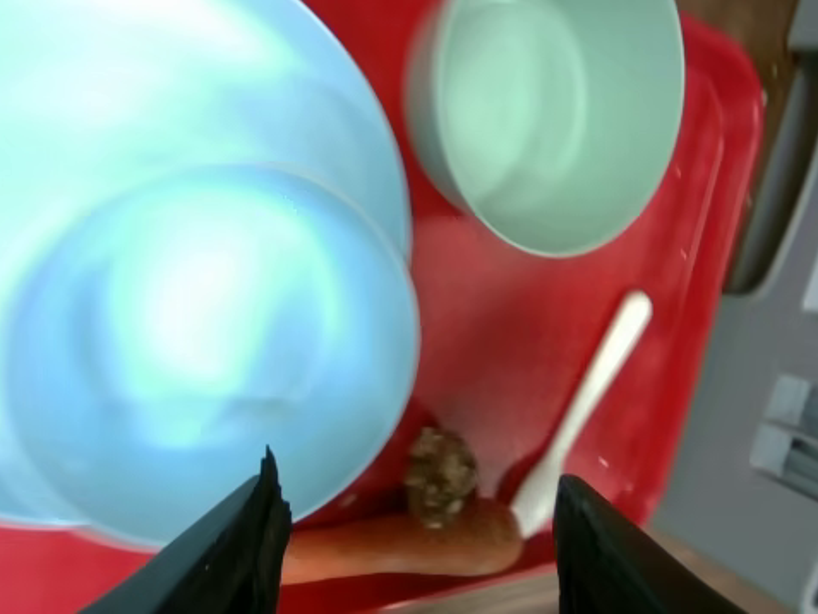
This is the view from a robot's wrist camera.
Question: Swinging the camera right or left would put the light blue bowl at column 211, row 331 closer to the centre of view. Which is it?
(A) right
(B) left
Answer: (B)

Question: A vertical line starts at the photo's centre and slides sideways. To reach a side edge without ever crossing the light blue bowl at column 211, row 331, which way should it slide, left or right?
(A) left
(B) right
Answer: (B)

